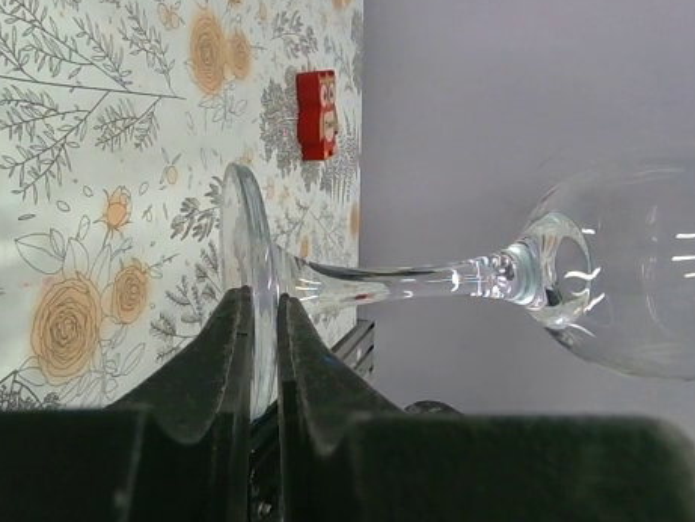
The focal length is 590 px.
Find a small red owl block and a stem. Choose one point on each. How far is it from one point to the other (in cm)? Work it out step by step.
Small red owl block: pixel (318, 127), depth: about 46.5 cm
Stem: pixel (502, 276), depth: about 17.6 cm
Offset in the image plane: about 10.3 cm
Depth offset = 46.5 - 17.6 = 28.9 cm
Distance = sqrt(offset in the image plane^2 + depth offset^2) = sqrt(10.3^2 + 28.9^2) = 30.7 cm
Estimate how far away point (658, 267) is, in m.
0.163
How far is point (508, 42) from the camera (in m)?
0.660
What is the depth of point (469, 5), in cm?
66.9
